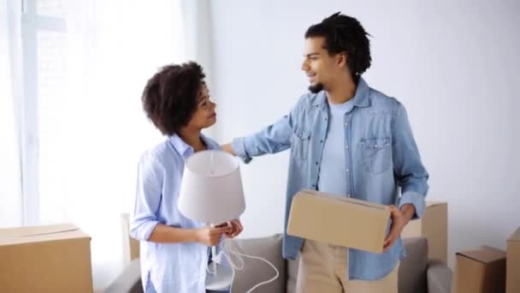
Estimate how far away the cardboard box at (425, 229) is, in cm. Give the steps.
Opposite edges: (429, 201), (429, 260)
Physical size ≈ 28.3 cm
Size in the image = 260 - 201 = 59 px
Focal length ≈ 510 px
Distance = focal length × physical size / size in the image = 510 × 28.3 / 59 = 244.6 cm
